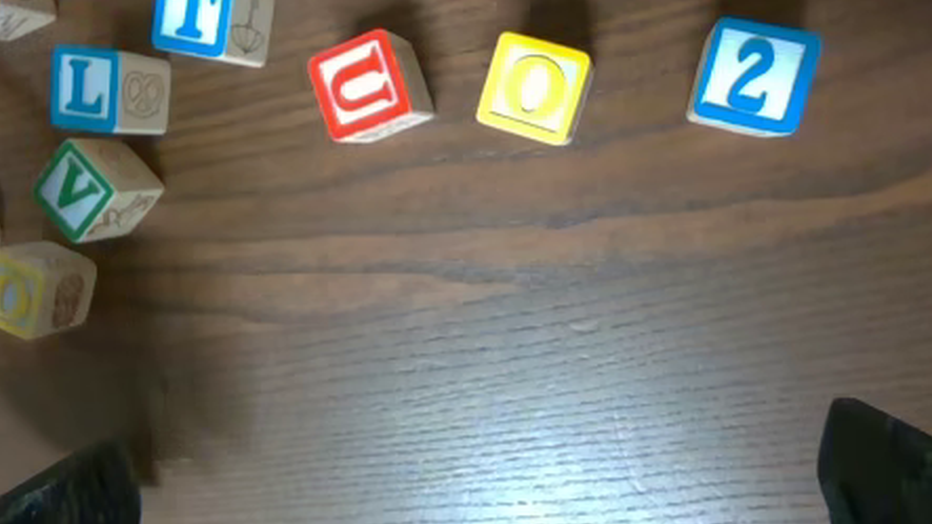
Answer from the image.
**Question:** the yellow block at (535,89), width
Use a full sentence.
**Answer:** In reality, the yellow block at (535,89) is 0.031 metres wide.

